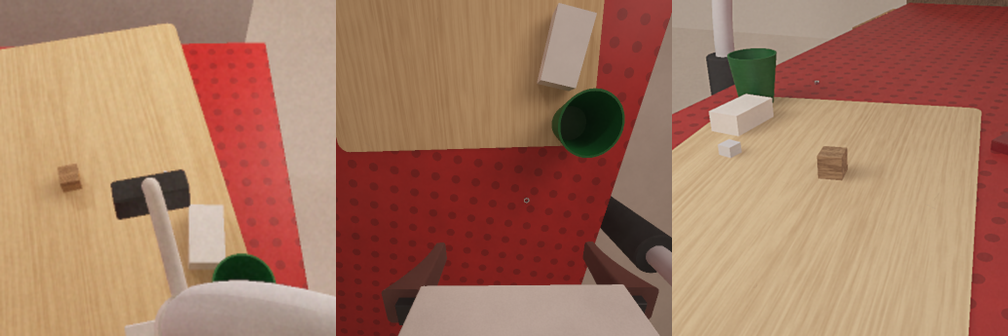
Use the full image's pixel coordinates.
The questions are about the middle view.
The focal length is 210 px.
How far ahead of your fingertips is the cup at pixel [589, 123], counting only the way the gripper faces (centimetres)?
About 22.3 centimetres, forward only.

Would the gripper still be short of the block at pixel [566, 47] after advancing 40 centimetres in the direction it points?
no

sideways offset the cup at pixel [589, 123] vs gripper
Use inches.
My estimate is 5.3 inches right.

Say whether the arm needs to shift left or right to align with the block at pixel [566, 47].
Right, as far as I can tell.

